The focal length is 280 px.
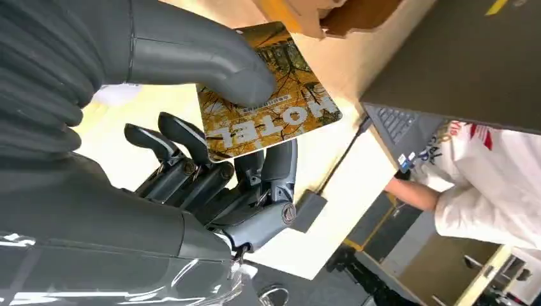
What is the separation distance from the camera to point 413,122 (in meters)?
0.481

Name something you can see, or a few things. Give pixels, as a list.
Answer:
- card (268,108)

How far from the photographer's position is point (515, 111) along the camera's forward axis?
0.226 metres

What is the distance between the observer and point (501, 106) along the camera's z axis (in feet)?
0.778
